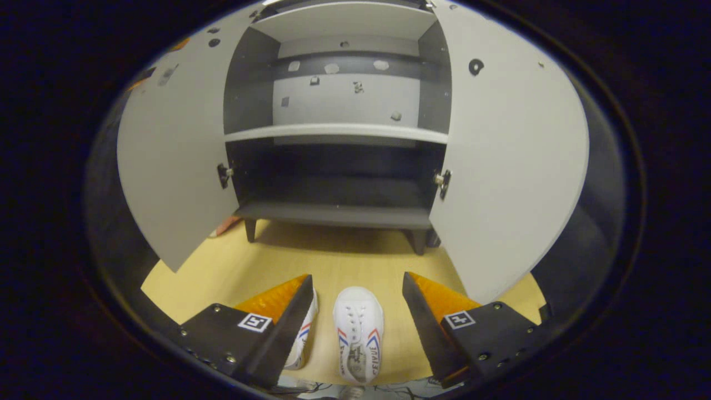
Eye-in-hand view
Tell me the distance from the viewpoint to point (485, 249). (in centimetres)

about 18.0 centimeters

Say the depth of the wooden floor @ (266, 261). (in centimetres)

about 37.2 centimeters

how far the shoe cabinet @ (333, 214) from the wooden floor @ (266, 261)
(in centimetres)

about 21.4 centimeters

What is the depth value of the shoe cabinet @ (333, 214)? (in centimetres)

about 37.3 centimeters

